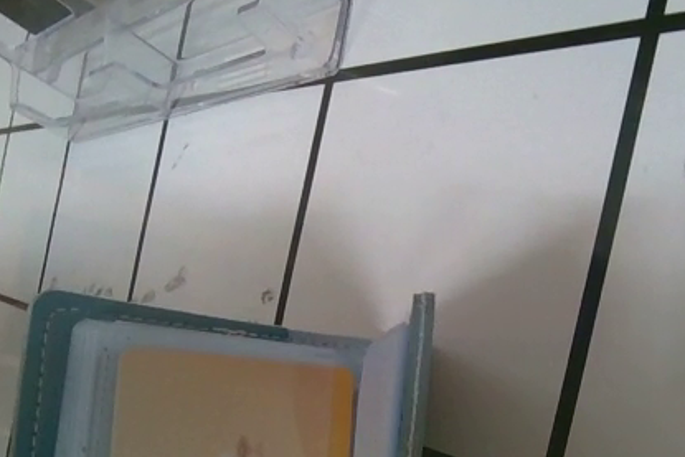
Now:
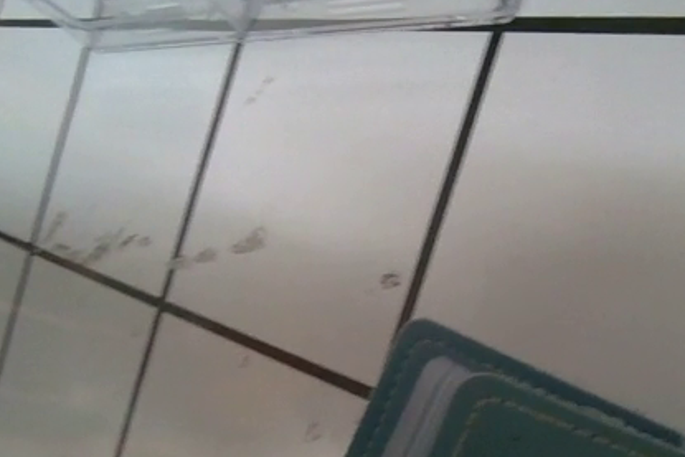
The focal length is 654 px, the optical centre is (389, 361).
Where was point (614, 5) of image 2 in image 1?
[401, 49]
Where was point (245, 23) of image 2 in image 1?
[168, 104]
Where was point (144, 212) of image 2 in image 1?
[107, 268]
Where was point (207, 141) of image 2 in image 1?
[146, 203]
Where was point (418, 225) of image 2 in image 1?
[283, 248]
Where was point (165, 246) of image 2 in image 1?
[122, 294]
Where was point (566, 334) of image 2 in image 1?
[381, 321]
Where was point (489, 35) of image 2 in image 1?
[324, 86]
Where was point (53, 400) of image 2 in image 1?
hidden
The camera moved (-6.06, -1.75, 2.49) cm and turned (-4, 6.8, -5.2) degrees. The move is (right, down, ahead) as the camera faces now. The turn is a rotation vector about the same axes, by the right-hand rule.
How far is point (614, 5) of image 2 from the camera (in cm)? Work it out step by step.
Same point in image 1: (401, 49)
Lens distortion: small
Without the rotation = (401, 49) rotated by (4, -6.8, 5.2) degrees = (354, -11)
Parallax in x = 354 − 614 = -260 px
Pixels from centre = 354 − 389 = -35 px
Depth = (focal length × move right − pixels from centre × move ahead) ÷ parallax = (654 × (-6.06) − (-35) × 2.49) ÷ (-260) = (-3963.24 − (-87.15)) ÷ (-260) = -3876.09 ÷ (-260) = 14.9 cm
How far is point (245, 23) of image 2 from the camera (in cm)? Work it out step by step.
Same point in image 1: (168, 104)
Lens distortion: small
Without the rotation = (168, 104) rotated by (4, -6.8, 5.2) degrees = (97, 11)
Parallax in x = 97 − 245 = -148 px
Pixels from centre = 97 − 389 = -292 px
Depth = (focal length × move right − pixels from centre × move ahead) ÷ parallax = (654 × (-6.06) − (-292) × 2.49) ÷ (-148) = (-3963.24 − (-727.08)) ÷ (-148) = -3236.16 ÷ (-148) = 21.9 cm
